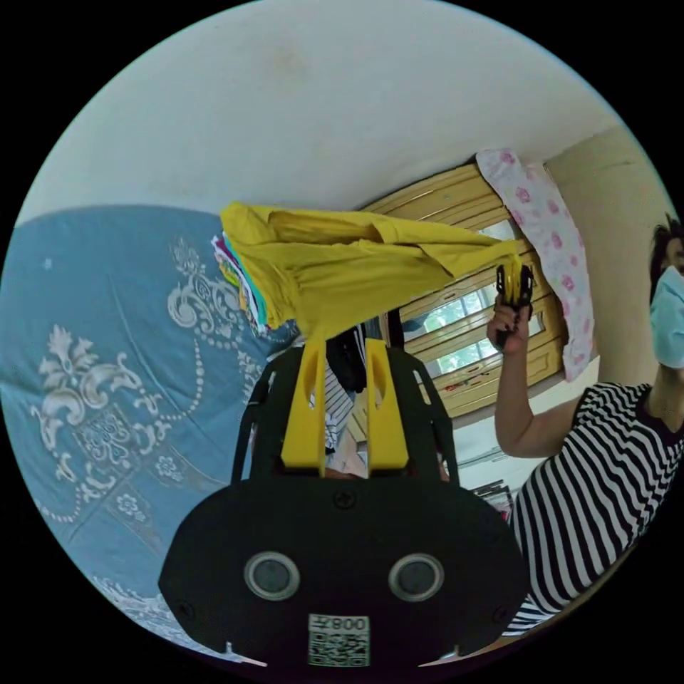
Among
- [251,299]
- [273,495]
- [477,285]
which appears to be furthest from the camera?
[477,285]

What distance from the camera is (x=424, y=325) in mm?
1533

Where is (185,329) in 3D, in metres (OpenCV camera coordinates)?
(-0.389, -0.043, 0.396)

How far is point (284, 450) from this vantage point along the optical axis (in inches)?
2.51

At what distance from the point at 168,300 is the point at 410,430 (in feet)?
1.85

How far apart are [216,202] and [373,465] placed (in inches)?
35.49

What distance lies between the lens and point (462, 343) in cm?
146.9

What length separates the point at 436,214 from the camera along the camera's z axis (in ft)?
3.81

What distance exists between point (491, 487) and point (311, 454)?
1.85m

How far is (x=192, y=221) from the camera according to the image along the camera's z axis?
18.72 inches

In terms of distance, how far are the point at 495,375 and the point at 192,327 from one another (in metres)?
2.00

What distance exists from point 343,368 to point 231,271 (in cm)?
63.3

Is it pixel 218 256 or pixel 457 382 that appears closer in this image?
pixel 218 256

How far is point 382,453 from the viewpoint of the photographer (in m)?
0.06

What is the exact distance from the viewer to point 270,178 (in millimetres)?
584

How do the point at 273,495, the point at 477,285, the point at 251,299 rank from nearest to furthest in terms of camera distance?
the point at 273,495, the point at 251,299, the point at 477,285

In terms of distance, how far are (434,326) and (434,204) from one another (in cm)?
95.1

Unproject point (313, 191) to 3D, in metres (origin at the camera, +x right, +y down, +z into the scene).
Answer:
(-0.159, -0.791, 0.825)

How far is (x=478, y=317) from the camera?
4.500 ft

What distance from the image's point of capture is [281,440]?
6.7 centimetres

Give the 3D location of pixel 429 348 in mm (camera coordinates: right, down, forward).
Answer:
(712, 12, 1570)

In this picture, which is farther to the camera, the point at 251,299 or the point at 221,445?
the point at 251,299

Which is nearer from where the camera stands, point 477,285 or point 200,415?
point 200,415
